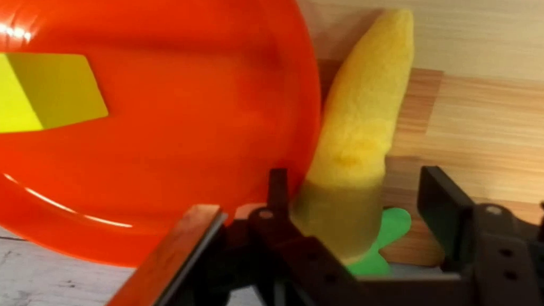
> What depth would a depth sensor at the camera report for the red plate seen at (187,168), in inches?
7.7 inches
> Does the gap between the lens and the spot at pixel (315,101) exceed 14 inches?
no
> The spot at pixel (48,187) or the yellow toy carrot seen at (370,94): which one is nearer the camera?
the yellow toy carrot seen at (370,94)
